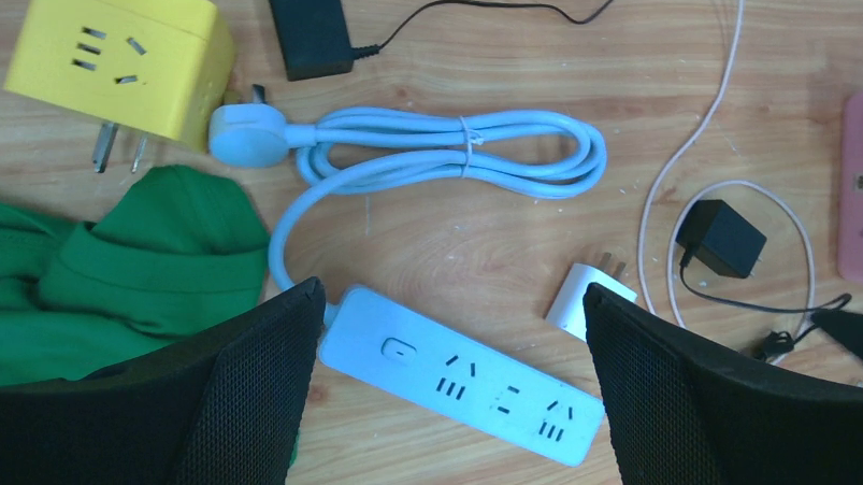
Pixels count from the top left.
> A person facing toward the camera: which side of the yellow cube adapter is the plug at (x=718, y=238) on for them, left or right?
left
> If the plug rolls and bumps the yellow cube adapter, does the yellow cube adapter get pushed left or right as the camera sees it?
left
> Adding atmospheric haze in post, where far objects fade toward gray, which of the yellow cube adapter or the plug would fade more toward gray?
the plug
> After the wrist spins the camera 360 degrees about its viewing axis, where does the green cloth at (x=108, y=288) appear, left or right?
left
